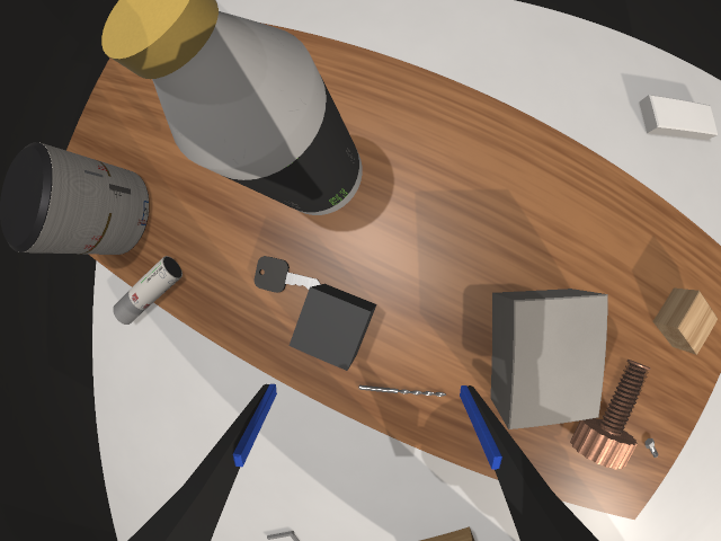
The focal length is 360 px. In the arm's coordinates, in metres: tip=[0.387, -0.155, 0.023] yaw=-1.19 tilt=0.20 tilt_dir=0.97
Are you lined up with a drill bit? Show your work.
Drill bit: at (401, 391)
Where the gripper would land: (387, 333)
Error right in the image ≈ 0.011 m
Error up in the image ≈ -0.040 m
Image right, in the arm's axes = (cos(yaw), sin(yaw)) = (cos(-1.19), sin(-1.19)) = (0.372, -0.928)
Image up, in the arm's axes = (-sin(yaw), cos(yaw)) = (0.928, 0.372)
Move = error right × image right + error up × image up = 0.011 × (0.372, -0.928) + (-0.040) × (0.928, 0.372) = (-0.033, -0.025) m
Goal = tip + move = (0.387, -0.155) + (-0.033, -0.025) = (0.354, -0.180) m
Distance to move = √((-0.033)² + (-0.025)²) = 0.041 m
Lined up (within 0.02 m)? 0.041 ≥ 0.02, so no
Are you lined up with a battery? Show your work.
Battery: at (148, 290)
Where the gripper would land: (387, 333)
Error right in the image ≈ -0.178 m
Error up in the image ≈ 0.027 m
Image right, in the arm's axes = (cos(yaw), sin(yaw)) = (cos(-1.19), sin(-1.19)) = (0.372, -0.928)
Image up, in the arm's axes = (-sin(yaw), cos(yaw)) = (0.928, 0.372)
Move = error right × image right + error up × image up = -0.178 × (0.372, -0.928) + 0.027 × (0.928, 0.372) = (-0.041, 0.175) m
Goal = tip + move = (0.387, -0.155) + (-0.041, 0.175) = (0.346, 0.020) m
Distance to move = √((-0.041)² + 0.175²) = 0.180 m
Lined up (within 0.02 m)? 0.180 ≥ 0.02, so no
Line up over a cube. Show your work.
Cube: at (332, 325)
Where the gripper would land: (387, 333)
Error right in the image ≈ -0.029 m
Error up in the image ≈ 0.012 m
Image right, in the arm's axes = (cos(yaw), sin(yaw)) = (cos(-1.19), sin(-1.19)) = (0.372, -0.928)
Image up, in the arm's axes = (-sin(yaw), cos(yaw)) = (0.928, 0.372)
Move = error right × image right + error up × image up = -0.029 × (0.372, -0.928) + 0.012 × (0.928, 0.372) = (0.000, 0.031) m
Goal = tip + move = (0.387, -0.155) + (0.000, 0.031) = (0.387, -0.124) m
Distance to move = √(0.000² + 0.031²) = 0.031 m
Lined up before moving (within 0.02 m)? 0.031 ≥ 0.02, so no
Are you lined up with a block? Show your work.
Block: at (685, 319)
Where the gripper would land: (387, 333)
Error right in the image ≈ 0.212 m
Error up in the image ≈ 0.010 m
Image right, in the arm's axes = (cos(yaw), sin(yaw)) = (cos(-1.19), sin(-1.19)) = (0.372, -0.928)
Image up, in the arm's axes = (-sin(yaw), cos(yaw)) = (0.928, 0.372)
Move = error right × image right + error up × image up = 0.212 × (0.372, -0.928) + 0.010 × (0.928, 0.372) = (0.088, -0.193) m
Goal = tip + move = (0.387, -0.155) + (0.088, -0.193) = (0.475, -0.348) m
Distance to move = √(0.088² + (-0.193)²) = 0.212 m
Lined up (within 0.02 m)? 0.212 ≥ 0.02, so no
